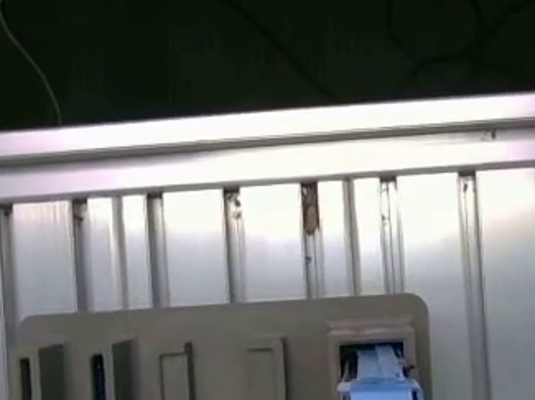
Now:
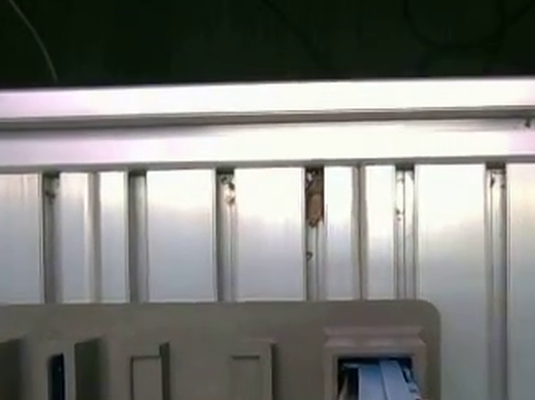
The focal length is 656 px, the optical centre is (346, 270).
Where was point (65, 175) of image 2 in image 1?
[91, 200]
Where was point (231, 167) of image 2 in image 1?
[236, 186]
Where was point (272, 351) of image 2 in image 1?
[282, 344]
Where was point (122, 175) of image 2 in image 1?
[141, 197]
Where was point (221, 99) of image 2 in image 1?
[225, 127]
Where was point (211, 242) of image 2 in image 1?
[222, 252]
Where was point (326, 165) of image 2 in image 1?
[319, 180]
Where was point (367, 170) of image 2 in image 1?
[355, 182]
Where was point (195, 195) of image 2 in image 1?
[206, 212]
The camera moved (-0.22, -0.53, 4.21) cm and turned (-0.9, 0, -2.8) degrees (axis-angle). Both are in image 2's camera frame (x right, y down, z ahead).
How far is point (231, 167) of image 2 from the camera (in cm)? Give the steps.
In image 1: (236, 186)
Lens distortion: small
With the camera's turn undone = (236, 186) rotated by (0.9, 0, 2.8) degrees = (240, 170)
Parallax in x = 240 − 231 = 9 px, too small to triangulate
Estimated depth ≈ 29.3 cm
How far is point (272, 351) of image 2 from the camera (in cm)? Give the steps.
In image 1: (282, 344)
Lens distortion: small
With the camera's turn undone = (282, 344) rotated by (0.9, 0, 2.8) degrees = (279, 330)
Parallax in y = 330 − 351 = -21 px
Pixels from centre = 330 − 270 = 60 px
Depth = (focal length × move down − pixels from centre × move ahead) / parallax = (656 × (-0.53) − 60 × 4.21) / (-21) = (-347.68 − 252.6) / (-21) = -600.28 / (-21) = 28.6 cm
